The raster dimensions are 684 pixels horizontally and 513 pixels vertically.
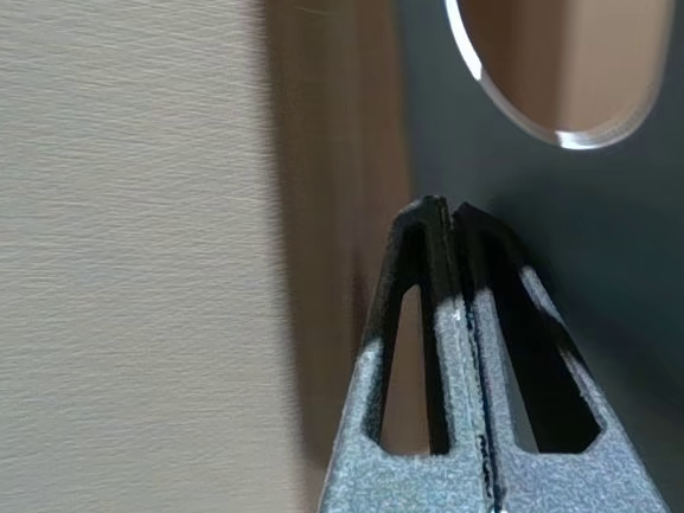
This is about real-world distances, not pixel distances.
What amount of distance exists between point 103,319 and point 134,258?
0.015 m

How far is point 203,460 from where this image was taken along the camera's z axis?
19.9 centimetres

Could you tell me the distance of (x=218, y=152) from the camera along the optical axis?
15.9cm

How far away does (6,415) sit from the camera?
16.2 cm

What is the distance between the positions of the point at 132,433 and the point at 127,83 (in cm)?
8.3

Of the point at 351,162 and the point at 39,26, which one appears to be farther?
the point at 351,162

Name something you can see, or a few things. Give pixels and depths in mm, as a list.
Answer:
- handle (576,6): 162 mm

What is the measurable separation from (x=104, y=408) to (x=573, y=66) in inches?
5.09

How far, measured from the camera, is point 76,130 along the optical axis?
0.486ft

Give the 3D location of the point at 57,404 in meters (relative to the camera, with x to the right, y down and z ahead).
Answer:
(-0.061, 0.032, 0.169)

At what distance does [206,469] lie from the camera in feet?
0.659

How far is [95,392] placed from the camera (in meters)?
0.173

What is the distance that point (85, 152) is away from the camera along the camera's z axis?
151 millimetres

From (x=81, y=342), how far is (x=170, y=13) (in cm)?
7.2

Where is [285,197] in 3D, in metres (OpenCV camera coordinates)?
(-0.012, -0.013, 0.169)

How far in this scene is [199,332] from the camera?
182 mm

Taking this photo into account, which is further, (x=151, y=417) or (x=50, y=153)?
(x=151, y=417)
